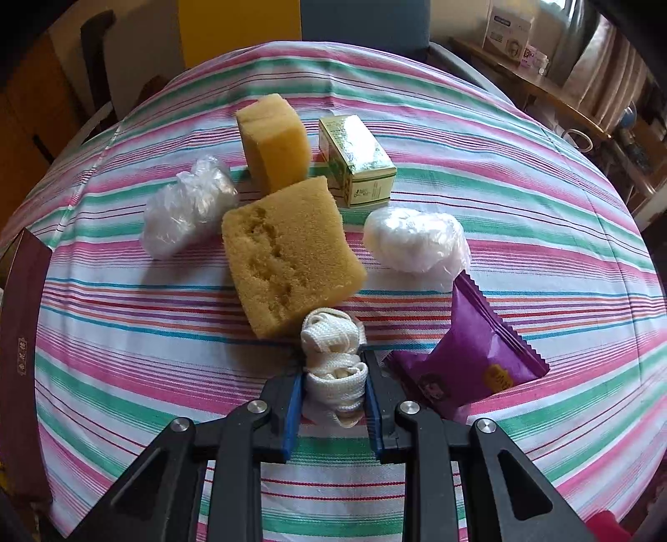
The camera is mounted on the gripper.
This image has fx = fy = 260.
[INFO] further back: the spot at (413,215) or the spot at (388,295): The spot at (388,295).
[INFO] estimated 3D distance, the spot at (244,98) to the spot at (371,354): 28.1 cm.
[INFO] the spot at (244,98) camera distance: 20.8 cm.
